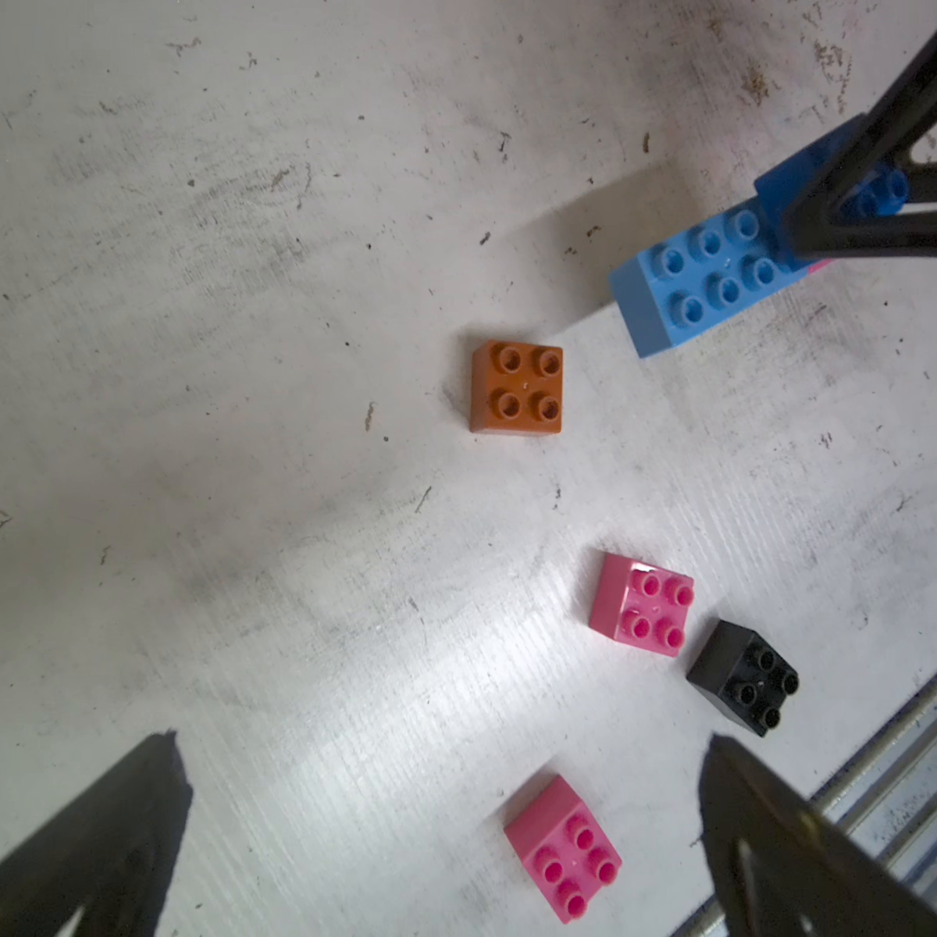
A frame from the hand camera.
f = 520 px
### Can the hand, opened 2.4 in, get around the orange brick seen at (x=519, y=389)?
Yes

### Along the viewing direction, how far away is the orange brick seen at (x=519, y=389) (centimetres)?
19.8

